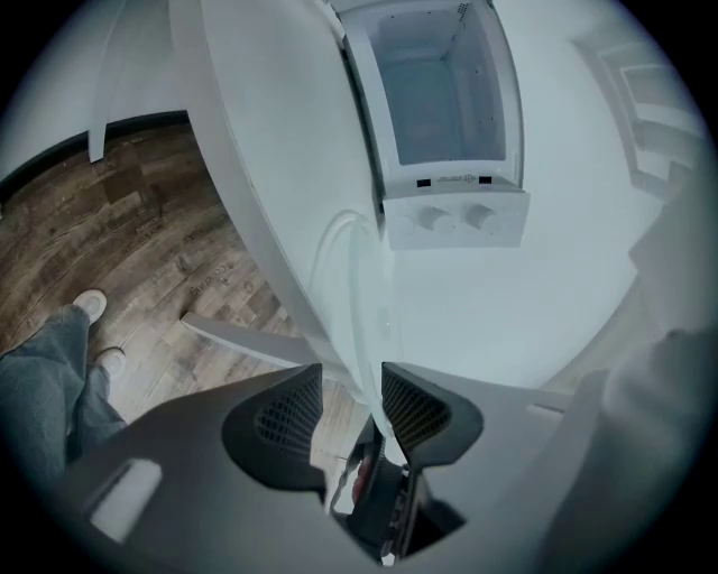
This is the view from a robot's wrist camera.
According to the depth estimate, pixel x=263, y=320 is 0.896 m from the camera.
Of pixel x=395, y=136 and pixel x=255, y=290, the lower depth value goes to pixel x=395, y=136.
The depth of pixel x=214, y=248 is 0.632 m.
